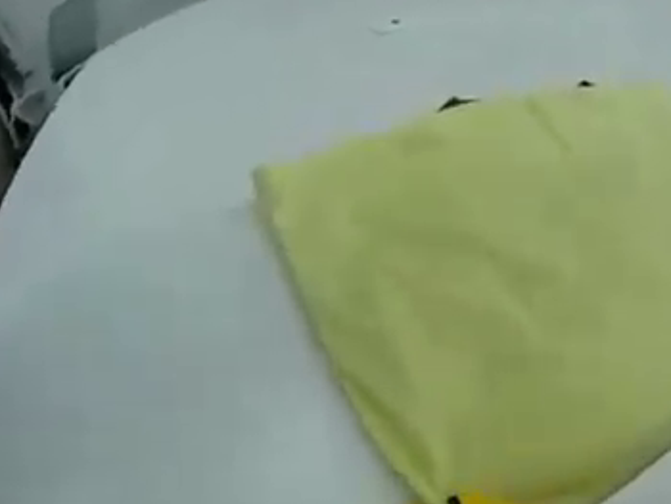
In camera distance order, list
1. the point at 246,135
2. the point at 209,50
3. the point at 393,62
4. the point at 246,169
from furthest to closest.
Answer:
the point at 209,50 > the point at 393,62 > the point at 246,135 > the point at 246,169

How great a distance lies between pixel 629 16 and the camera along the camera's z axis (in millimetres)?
401

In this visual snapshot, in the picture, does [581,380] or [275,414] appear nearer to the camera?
[581,380]

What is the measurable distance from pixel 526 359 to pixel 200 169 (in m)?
0.225

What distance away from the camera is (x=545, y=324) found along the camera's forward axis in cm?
13.3

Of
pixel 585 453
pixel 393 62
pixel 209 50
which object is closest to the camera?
pixel 585 453

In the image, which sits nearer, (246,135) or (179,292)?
(179,292)

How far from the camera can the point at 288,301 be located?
17.4cm

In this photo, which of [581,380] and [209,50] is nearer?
[581,380]

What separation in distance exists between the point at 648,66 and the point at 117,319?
477mm

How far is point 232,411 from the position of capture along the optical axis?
0.485 feet

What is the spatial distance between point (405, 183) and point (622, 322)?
0.379ft

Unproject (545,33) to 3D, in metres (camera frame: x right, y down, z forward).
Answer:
(0.196, -0.237, 0.337)

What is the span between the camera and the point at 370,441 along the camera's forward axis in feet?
0.424

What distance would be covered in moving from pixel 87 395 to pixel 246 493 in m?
0.104

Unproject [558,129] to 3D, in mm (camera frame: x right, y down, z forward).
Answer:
(124, -77, 205)

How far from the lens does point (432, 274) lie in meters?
0.156

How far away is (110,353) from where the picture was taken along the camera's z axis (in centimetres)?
18.0

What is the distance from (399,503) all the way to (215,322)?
10.9cm

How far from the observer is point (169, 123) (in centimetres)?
32.2

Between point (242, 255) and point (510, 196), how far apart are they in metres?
0.130

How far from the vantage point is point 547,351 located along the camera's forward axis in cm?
12.6

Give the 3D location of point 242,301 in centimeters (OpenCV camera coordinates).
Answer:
(-4.2, 2.1, 18.0)
